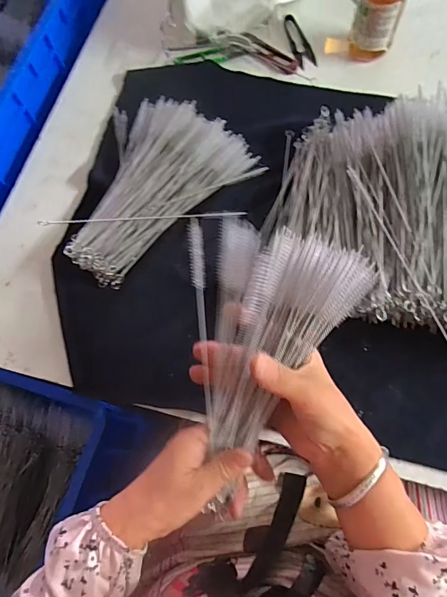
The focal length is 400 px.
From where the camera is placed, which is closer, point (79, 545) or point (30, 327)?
point (79, 545)

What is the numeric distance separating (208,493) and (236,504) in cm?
3.6

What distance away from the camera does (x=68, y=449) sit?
0.74 m

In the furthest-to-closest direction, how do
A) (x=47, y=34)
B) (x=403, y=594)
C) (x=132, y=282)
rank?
(x=47, y=34)
(x=132, y=282)
(x=403, y=594)

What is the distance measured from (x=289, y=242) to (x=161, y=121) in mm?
304

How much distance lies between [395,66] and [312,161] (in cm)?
21.8

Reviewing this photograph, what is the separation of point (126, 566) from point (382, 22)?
65.8 centimetres

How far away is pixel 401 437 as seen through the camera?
15.80 inches

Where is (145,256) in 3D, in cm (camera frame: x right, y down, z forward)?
(-9.3, -5.0, 47.5)

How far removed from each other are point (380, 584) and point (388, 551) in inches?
0.93

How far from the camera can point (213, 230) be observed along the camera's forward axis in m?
0.32

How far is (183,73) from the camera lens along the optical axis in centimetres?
58.4

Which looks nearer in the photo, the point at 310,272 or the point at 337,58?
the point at 310,272

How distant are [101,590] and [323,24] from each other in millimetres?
737

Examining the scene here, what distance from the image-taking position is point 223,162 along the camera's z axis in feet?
1.62

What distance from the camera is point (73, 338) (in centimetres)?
44.8

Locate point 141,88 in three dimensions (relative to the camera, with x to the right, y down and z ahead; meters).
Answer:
(-0.117, -0.300, 0.570)

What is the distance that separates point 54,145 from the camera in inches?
21.44

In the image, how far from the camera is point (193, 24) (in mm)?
542

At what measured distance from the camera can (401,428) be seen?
0.41 metres

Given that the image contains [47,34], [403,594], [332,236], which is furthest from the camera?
[47,34]

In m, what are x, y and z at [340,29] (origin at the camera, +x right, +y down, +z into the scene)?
(0.173, -0.400, 0.594)

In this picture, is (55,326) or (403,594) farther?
(55,326)
